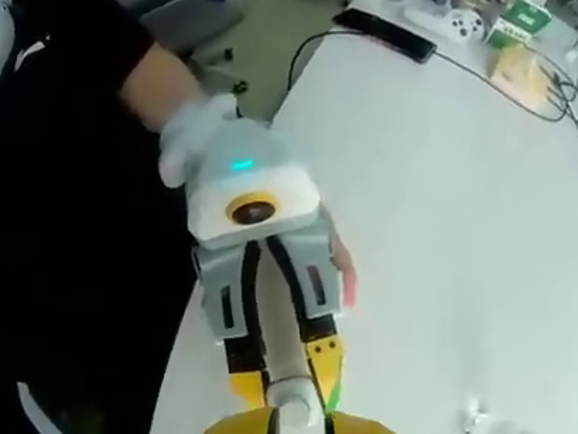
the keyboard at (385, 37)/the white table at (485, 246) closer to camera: The white table.
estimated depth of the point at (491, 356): 22.3cm.
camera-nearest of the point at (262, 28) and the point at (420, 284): The point at (420, 284).
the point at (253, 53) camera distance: 155.1cm.
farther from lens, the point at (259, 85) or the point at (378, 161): The point at (259, 85).
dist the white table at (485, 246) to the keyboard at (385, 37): 33.9cm.
